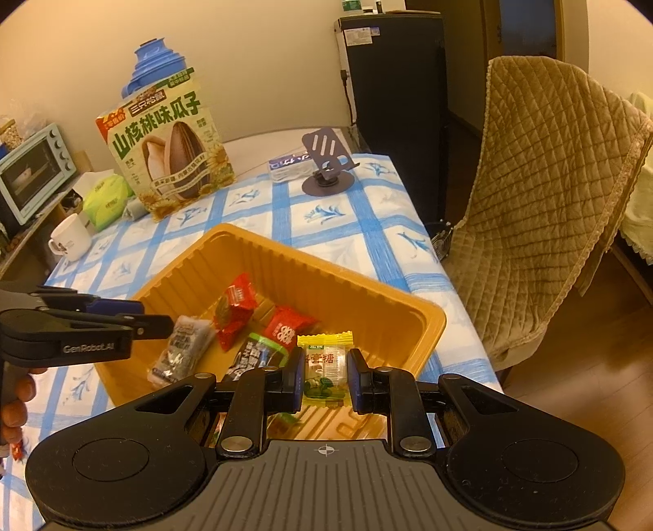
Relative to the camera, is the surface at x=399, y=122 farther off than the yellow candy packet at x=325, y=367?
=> Yes.
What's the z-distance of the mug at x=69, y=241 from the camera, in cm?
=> 47.9 centimetres.
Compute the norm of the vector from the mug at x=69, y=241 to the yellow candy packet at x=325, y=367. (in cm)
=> 65.9 centimetres.
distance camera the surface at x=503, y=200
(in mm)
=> 641 millimetres.
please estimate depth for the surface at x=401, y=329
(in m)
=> 0.229 metres.
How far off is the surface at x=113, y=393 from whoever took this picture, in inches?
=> 7.8 inches.
